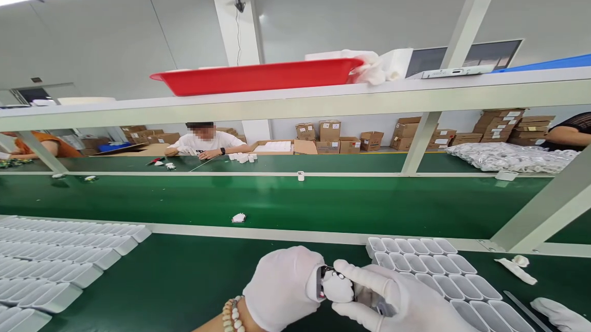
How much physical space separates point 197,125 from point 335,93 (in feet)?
3.836

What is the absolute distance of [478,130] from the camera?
12.434ft

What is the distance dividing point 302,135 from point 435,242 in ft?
9.848

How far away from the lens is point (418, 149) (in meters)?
0.719

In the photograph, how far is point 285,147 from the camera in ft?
5.047

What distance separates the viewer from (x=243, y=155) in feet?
3.581

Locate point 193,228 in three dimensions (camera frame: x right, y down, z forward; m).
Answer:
(-0.331, 0.267, 0.505)

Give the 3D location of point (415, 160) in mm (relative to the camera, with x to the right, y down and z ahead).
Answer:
(525, -32, 748)

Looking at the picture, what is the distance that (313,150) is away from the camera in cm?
140.1

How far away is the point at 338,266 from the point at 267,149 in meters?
1.453

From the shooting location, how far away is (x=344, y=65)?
0.258 metres

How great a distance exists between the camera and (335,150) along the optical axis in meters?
3.405

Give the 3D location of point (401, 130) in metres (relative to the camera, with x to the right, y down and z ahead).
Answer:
(2.152, -0.953, 3.501)

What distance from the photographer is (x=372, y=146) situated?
352.9cm

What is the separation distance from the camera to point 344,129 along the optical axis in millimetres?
3258

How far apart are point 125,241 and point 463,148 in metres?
1.582
